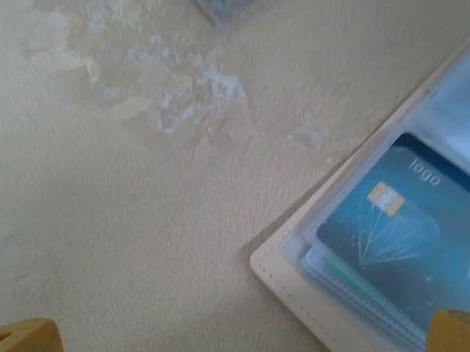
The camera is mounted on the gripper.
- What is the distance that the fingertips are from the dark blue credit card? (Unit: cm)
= 7.3
